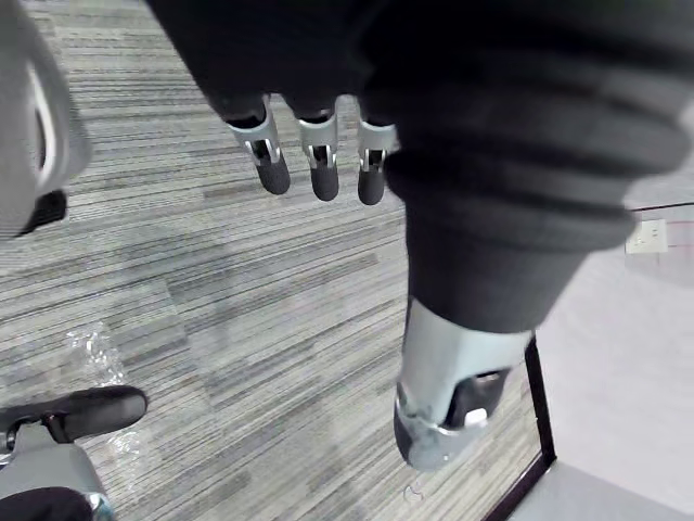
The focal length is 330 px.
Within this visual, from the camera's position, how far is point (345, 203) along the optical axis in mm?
753

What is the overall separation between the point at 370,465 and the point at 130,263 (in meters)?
0.671

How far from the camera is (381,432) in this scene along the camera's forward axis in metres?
0.799

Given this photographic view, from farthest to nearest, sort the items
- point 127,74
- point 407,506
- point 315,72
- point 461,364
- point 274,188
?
1. point 407,506
2. point 127,74
3. point 274,188
4. point 461,364
5. point 315,72

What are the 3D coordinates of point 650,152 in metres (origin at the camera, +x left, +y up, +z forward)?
(-0.057, 0.023, 0.062)

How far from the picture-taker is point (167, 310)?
1.852 feet

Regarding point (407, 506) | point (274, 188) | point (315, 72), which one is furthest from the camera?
point (407, 506)

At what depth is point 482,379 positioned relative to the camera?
0.097 m

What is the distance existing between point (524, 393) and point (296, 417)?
86.9 cm

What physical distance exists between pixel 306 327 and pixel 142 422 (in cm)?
32.1

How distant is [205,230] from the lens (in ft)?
1.944

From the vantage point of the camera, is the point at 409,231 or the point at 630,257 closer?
the point at 409,231

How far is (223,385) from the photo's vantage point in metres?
0.611

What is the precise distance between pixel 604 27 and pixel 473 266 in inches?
1.86

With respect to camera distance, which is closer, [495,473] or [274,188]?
[274,188]

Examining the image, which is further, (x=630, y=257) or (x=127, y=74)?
(x=630, y=257)

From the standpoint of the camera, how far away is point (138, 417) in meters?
0.522

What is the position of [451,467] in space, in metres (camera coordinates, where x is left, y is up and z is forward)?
(-0.275, -0.562, 0.931)

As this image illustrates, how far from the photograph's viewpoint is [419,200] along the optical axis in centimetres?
7.5

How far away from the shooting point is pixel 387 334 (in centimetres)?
81.4

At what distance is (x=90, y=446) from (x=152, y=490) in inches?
4.90

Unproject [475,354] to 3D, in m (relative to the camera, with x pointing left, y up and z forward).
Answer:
(-0.034, -0.024, 0.091)

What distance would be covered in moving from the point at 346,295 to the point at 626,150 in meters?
0.700
